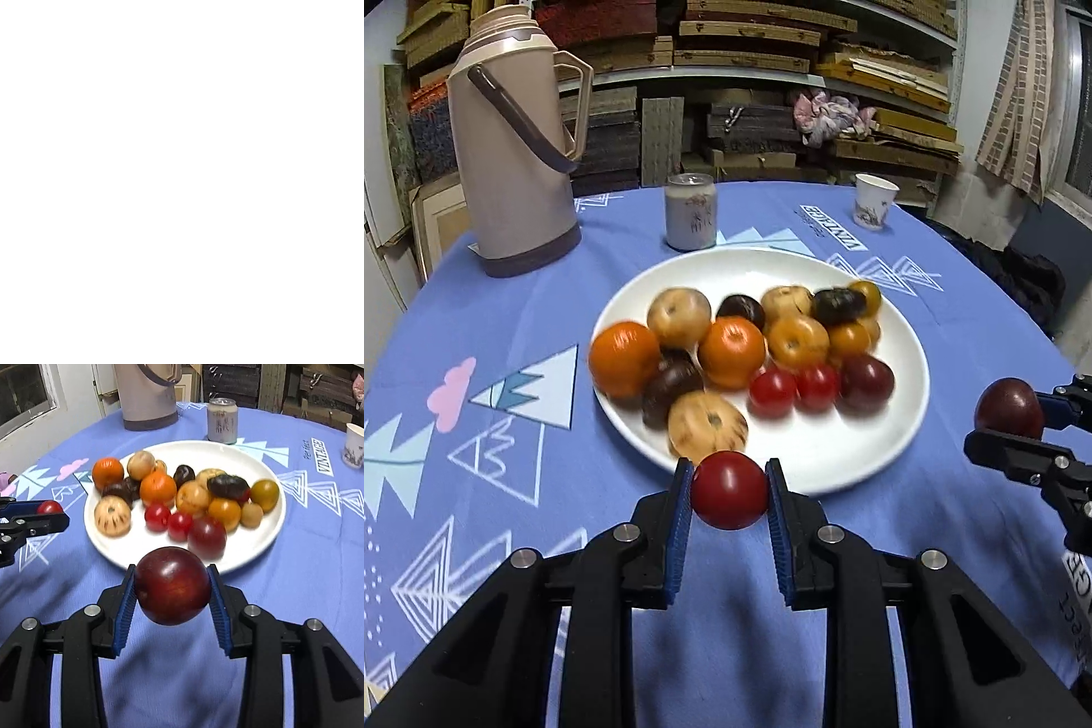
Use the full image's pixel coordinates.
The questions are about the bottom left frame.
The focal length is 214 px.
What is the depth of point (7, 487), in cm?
38.6
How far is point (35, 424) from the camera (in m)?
1.085
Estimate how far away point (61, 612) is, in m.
0.192
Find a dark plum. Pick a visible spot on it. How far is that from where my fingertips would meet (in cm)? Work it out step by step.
Where the fingertips would meet: pixel (172, 576), depth ≈ 12.9 cm
Dark plum: pixel (173, 586), depth ≈ 9.2 cm
Forward = object depth − fingertip depth = 9.2 − 12.9 = -3.7 cm
Right of the fingertips ≈ 0.0 cm
Down from the fingertips ≈ -0.6 cm
Distance = √(forward² + right² + down²) = √((-3.7)² + 0.0² + (-0.6)²) = 3.7 cm
